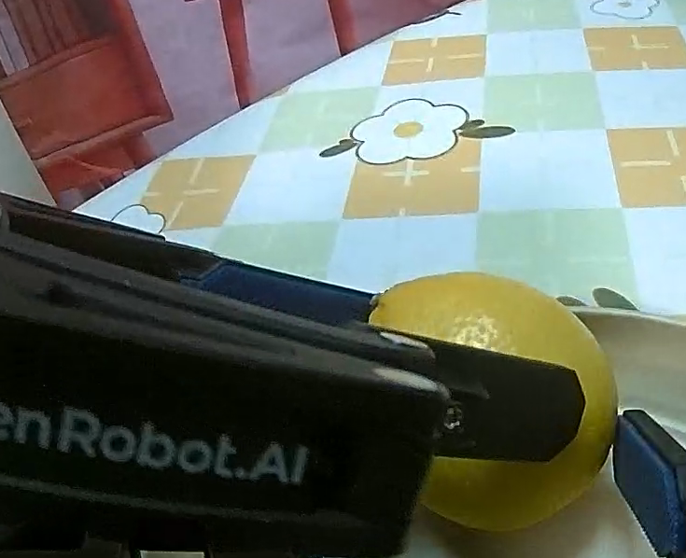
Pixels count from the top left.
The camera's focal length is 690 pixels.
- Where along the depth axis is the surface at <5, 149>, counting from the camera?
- That's 81.0 cm.
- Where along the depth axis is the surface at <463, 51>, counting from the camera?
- That's 36.2 cm.
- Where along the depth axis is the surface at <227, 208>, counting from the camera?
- That's 30.6 cm.
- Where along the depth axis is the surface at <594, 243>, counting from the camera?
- That's 23.3 cm.
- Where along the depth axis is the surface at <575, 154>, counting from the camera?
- That's 27.3 cm.
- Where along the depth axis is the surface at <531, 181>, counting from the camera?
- That's 26.6 cm.
